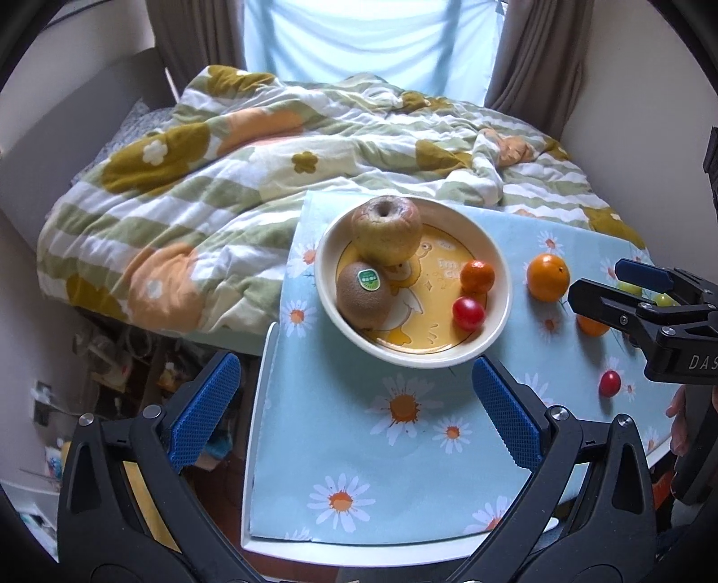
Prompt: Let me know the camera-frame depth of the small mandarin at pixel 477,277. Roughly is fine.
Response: 25 centimetres

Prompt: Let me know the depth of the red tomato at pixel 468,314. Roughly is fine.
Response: 24 centimetres

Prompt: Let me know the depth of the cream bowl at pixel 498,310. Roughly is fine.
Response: 25 centimetres

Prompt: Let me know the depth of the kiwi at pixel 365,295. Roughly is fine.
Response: 23 centimetres

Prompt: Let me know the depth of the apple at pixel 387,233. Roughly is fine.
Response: 24 centimetres

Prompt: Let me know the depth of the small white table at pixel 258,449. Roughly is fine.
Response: 19 centimetres

